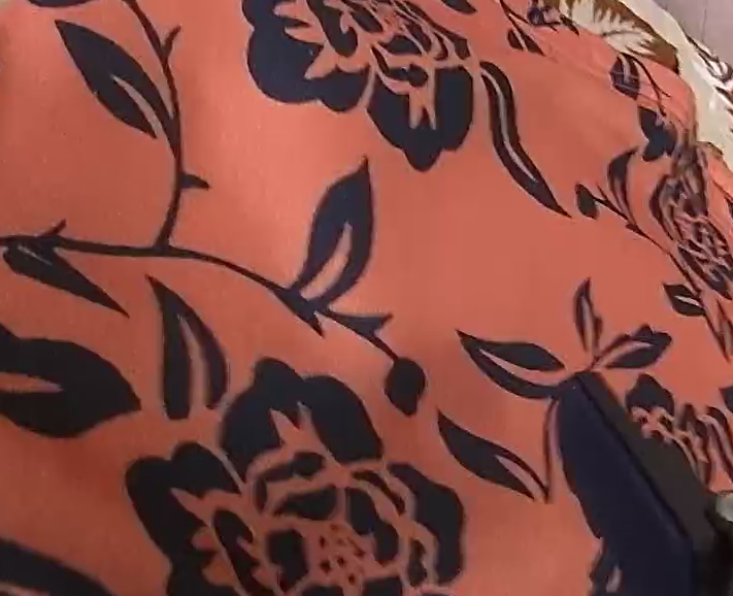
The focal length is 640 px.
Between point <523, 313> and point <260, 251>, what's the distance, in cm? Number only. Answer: 7.0
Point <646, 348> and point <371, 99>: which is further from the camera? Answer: point <646, 348>
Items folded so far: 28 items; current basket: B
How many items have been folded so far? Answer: So far, 28 items have been folded.
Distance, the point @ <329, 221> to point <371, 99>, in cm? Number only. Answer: 3.1
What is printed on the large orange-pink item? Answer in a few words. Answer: Dark flowers and leafy stems
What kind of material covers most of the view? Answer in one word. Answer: Fabric
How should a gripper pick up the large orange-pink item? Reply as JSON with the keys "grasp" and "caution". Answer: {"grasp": "pinch a fold or an edge", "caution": "lift slowly so it does not snag or drag other things"}
